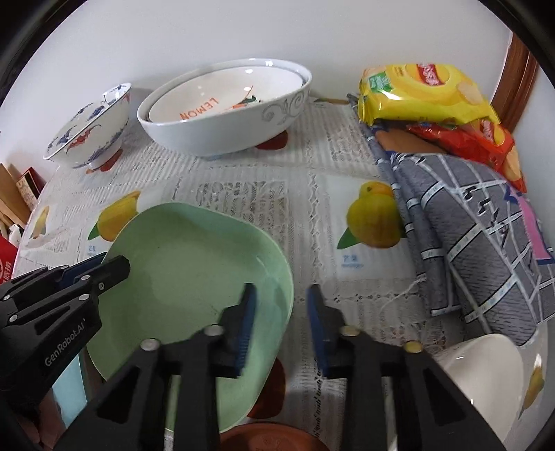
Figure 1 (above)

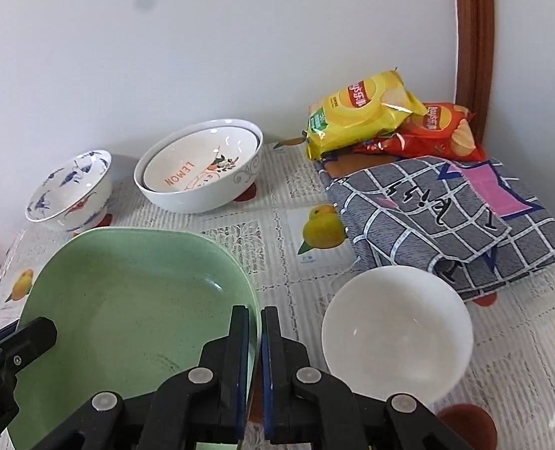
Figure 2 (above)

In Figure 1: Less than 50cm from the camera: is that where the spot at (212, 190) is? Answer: yes
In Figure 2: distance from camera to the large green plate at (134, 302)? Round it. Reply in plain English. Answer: The range from the camera to the large green plate at (134, 302) is 15cm.
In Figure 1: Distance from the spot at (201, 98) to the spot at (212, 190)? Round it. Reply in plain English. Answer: distance from the spot at (212, 190) to the spot at (201, 98) is roughly 17cm
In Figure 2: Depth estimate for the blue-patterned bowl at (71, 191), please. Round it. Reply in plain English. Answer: The distance from the camera to the blue-patterned bowl at (71, 191) is 48cm.
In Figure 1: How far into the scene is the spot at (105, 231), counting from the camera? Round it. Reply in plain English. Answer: The distance between the lens and the spot at (105, 231) is 16cm.
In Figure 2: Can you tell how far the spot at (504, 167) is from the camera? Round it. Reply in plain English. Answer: The camera sees the spot at (504, 167) at a depth of 35cm.
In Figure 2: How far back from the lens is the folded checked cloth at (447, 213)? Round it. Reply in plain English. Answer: The range from the camera to the folded checked cloth at (447, 213) is 32cm.
